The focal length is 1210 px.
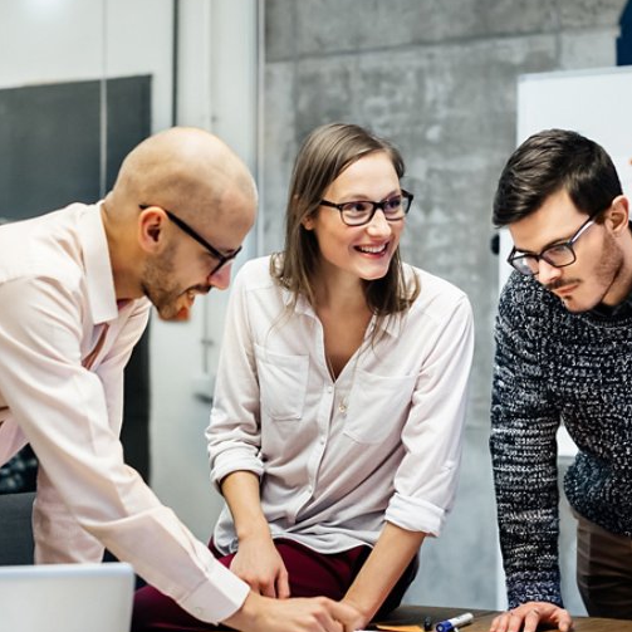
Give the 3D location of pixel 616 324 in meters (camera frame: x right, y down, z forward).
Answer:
(0.60, 0.02, 2.42)

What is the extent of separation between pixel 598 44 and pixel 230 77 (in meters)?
1.65

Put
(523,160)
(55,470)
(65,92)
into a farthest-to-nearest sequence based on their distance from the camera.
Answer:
(65,92) → (523,160) → (55,470)

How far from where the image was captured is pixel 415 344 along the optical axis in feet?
8.24

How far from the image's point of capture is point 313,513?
2.52m

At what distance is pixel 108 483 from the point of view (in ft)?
5.34

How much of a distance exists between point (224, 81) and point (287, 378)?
3.10m

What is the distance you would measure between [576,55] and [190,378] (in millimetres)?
2102

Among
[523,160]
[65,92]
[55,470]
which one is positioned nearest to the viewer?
[55,470]

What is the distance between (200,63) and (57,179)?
1024mm

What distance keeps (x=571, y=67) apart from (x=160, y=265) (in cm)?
328

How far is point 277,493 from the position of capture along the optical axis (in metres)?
2.55

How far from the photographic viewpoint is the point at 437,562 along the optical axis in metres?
5.05

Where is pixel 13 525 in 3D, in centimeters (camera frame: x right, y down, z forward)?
(-56, 39, 223)

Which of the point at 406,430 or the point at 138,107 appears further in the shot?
the point at 138,107

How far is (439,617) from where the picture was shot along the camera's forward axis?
90.8 inches

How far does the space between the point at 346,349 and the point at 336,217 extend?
292 millimetres

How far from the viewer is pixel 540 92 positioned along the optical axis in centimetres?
450

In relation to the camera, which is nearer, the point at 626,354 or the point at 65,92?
the point at 626,354

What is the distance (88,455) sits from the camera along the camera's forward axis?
1639 millimetres

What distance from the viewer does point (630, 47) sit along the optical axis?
4635 millimetres

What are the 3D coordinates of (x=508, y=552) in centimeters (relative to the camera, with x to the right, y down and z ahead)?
(40, 49, 253)

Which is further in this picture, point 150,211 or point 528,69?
point 528,69
